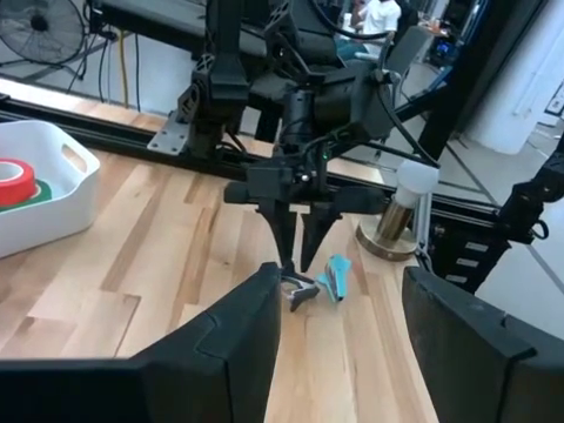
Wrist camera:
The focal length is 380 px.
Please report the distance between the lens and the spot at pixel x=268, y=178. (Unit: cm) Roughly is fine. 40 cm
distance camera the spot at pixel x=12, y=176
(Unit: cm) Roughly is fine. 44 cm
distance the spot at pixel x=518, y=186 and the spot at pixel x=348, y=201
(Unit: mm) 477 mm
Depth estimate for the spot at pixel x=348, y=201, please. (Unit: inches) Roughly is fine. 16 in
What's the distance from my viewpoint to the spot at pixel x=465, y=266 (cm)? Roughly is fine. 75 cm
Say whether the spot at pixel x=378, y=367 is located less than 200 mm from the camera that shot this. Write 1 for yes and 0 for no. 0
